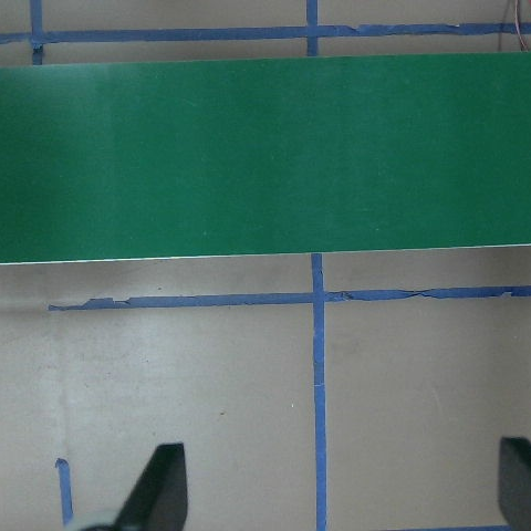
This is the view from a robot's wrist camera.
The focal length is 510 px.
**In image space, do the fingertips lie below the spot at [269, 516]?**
No.

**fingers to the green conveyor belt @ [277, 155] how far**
11.1 inches.

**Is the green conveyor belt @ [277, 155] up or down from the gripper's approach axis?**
Up.

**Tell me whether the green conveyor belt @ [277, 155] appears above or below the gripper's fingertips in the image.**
Above.

